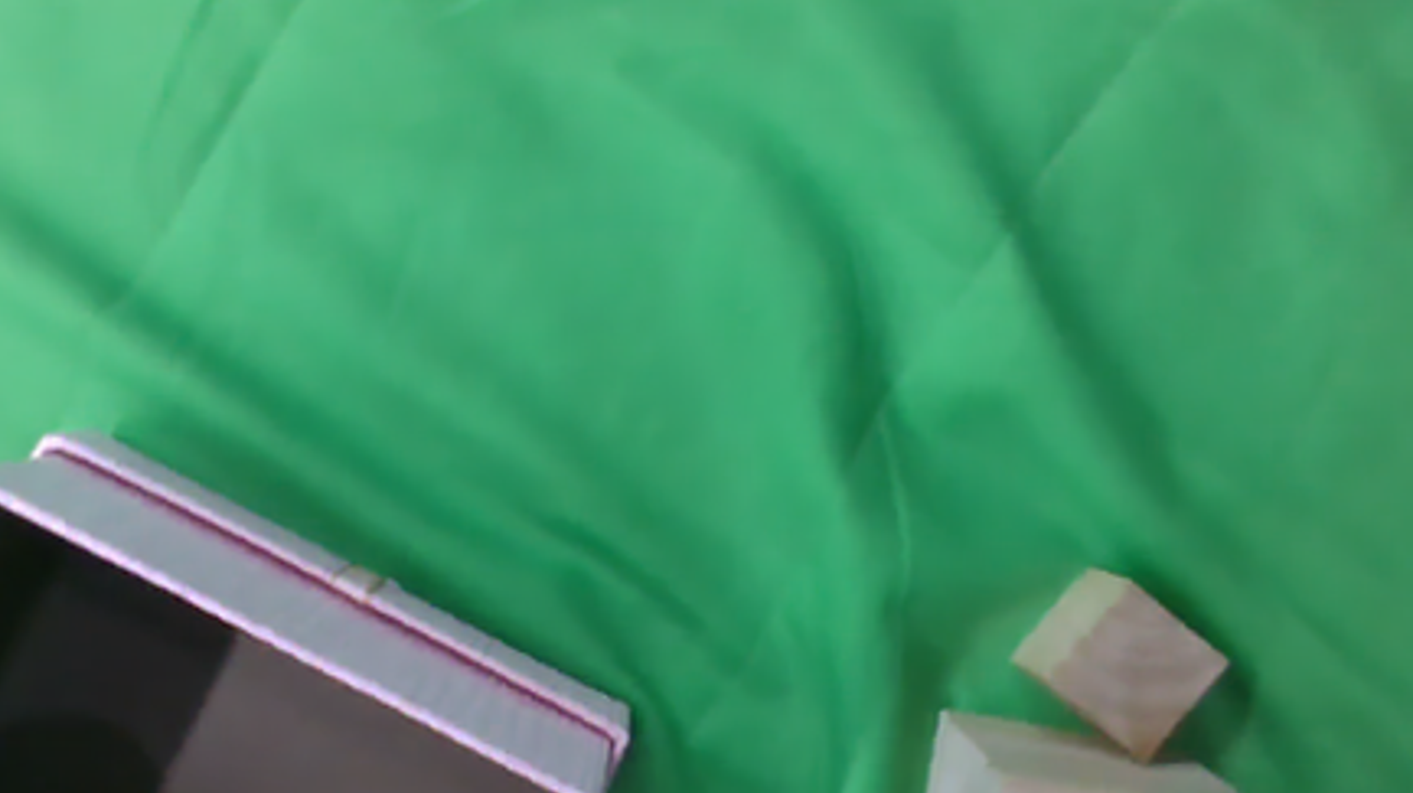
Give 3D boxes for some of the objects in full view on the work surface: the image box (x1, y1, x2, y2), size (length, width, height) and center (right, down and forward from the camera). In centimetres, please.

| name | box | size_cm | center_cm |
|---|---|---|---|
| wooden block | [1015, 571, 1227, 760] | [3.5, 3.1, 2.7] | [9.7, 6.3, 36.2] |

